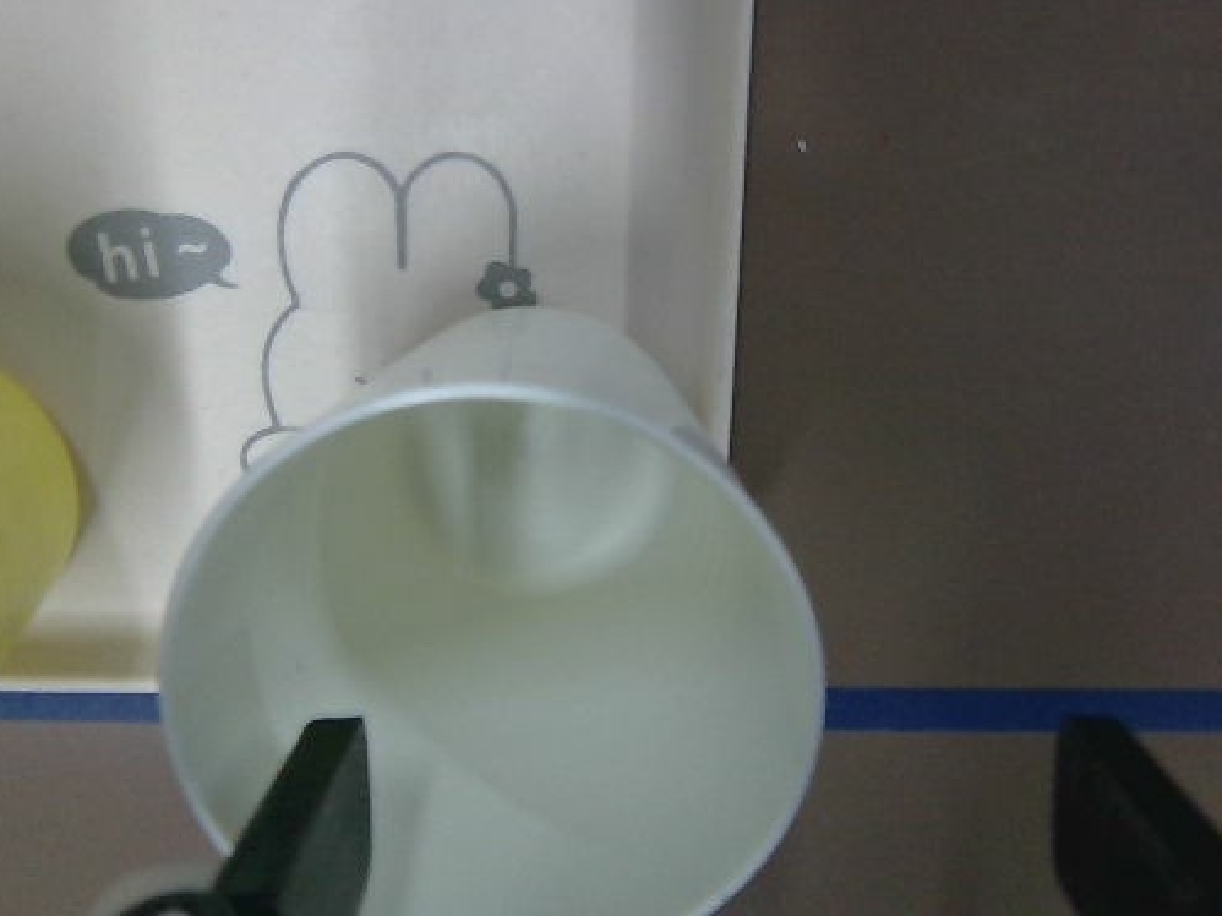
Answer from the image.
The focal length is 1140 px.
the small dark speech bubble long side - 0.03 meters
